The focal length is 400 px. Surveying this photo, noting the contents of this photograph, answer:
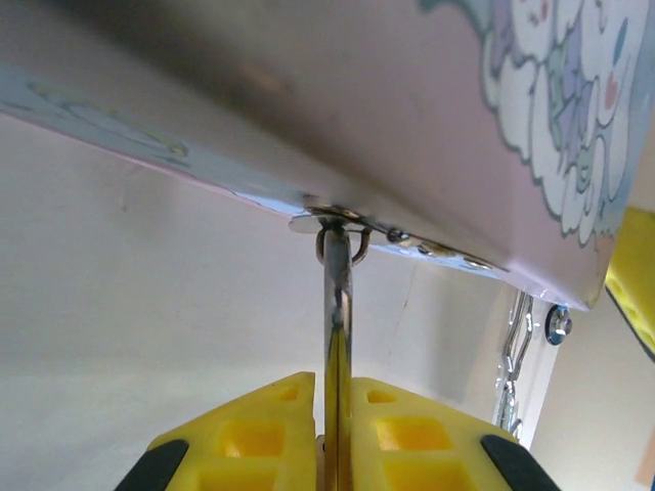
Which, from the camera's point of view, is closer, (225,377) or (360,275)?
(225,377)

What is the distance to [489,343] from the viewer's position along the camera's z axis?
0.293m

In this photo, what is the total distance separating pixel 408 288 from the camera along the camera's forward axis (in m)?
0.185

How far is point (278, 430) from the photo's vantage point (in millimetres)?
69

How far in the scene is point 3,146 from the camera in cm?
6.8

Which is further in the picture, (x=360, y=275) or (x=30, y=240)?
(x=360, y=275)

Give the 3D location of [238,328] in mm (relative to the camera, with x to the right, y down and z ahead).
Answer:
(-25, 24, 115)

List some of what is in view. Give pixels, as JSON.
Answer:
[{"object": "padlock", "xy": [336, 327]}, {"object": "tin", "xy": [358, 102]}]

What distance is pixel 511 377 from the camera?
343mm

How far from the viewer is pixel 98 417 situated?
0.089 metres

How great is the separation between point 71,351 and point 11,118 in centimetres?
4.6

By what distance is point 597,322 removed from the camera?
57.4 centimetres

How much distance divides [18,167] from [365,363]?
5.43 inches

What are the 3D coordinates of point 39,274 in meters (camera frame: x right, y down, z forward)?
(-0.055, 0.006, 0.075)

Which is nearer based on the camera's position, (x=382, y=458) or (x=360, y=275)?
(x=382, y=458)

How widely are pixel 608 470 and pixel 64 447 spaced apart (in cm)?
66.4

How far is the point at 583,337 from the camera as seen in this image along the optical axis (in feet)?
1.898

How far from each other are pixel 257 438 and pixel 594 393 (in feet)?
2.107
